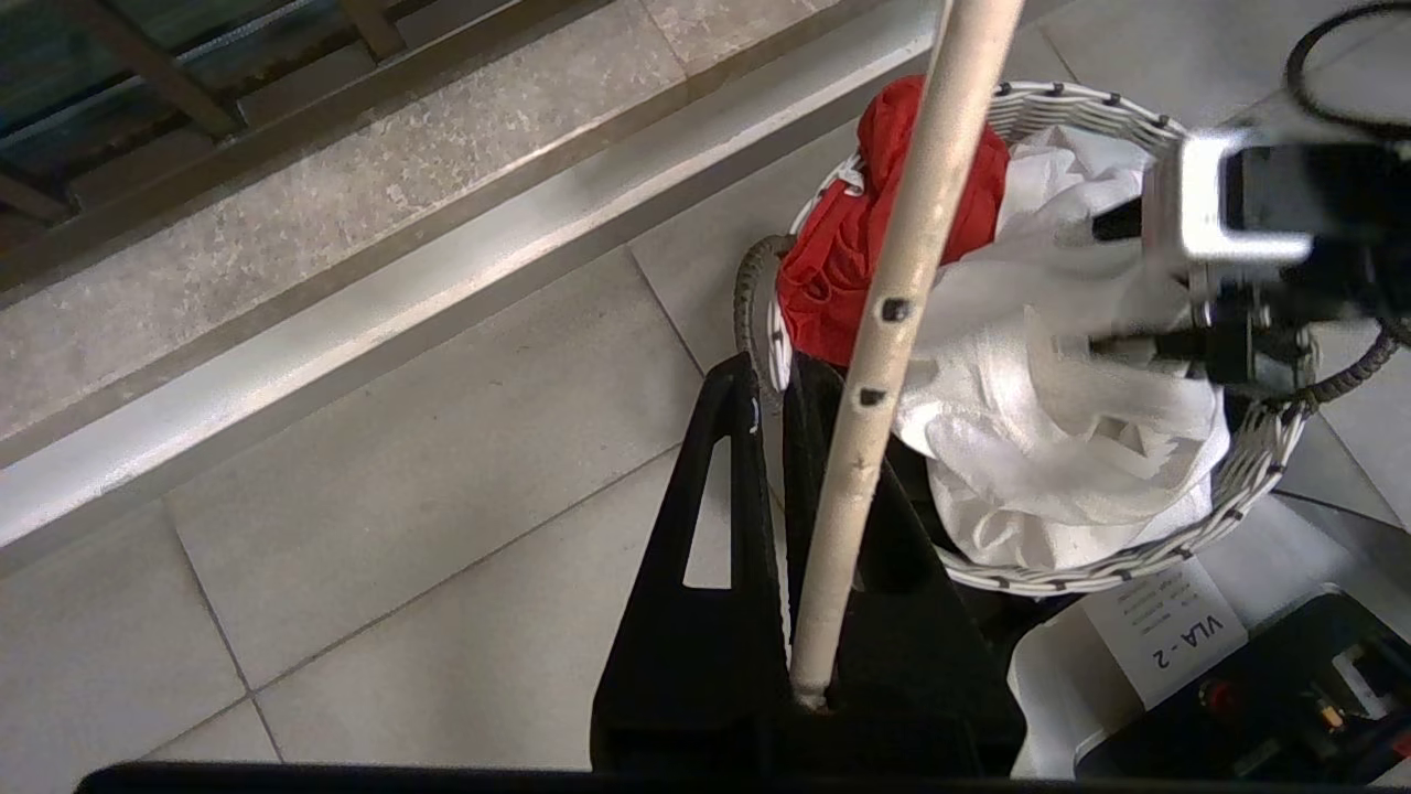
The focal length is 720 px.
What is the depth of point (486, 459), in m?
0.810
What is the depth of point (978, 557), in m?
0.471
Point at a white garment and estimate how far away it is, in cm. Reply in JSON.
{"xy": [1070, 439], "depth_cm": 40.4}
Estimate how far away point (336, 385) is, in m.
0.783
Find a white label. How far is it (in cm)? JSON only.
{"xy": [1169, 626], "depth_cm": 54.8}
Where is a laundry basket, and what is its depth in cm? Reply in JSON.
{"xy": [1031, 106], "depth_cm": 52.7}
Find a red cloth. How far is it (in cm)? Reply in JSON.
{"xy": [830, 263], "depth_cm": 49.7}
